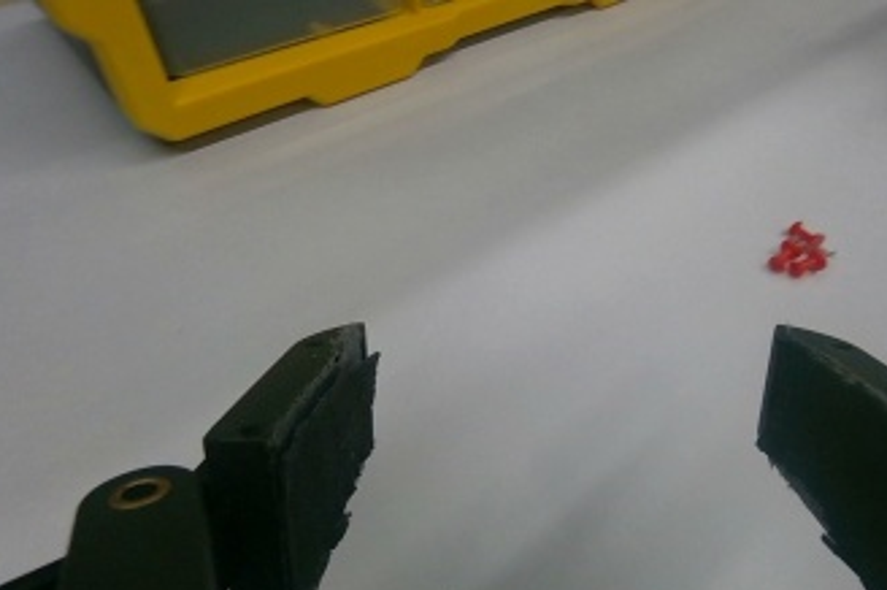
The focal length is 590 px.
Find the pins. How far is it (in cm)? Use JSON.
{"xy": [799, 253], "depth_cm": 24.3}
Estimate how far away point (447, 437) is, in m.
0.18
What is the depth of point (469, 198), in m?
0.25
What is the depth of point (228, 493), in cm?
6.7
